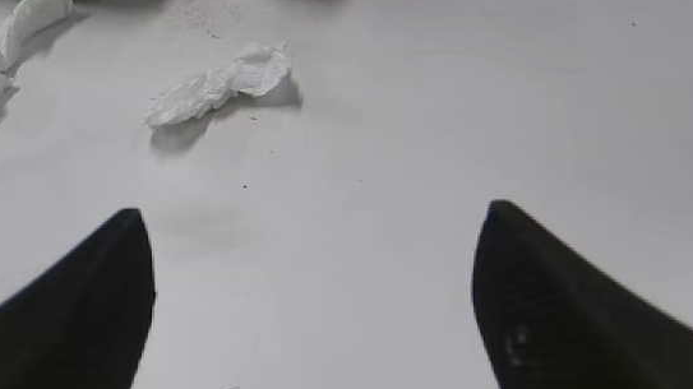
the twisted wad at [1, 46] offset left or right of the gripper (mm; use signs: + is right) = -212
the twisted wad at [1, 46] offset from the gripper tips along pointing direction (mm) = 326
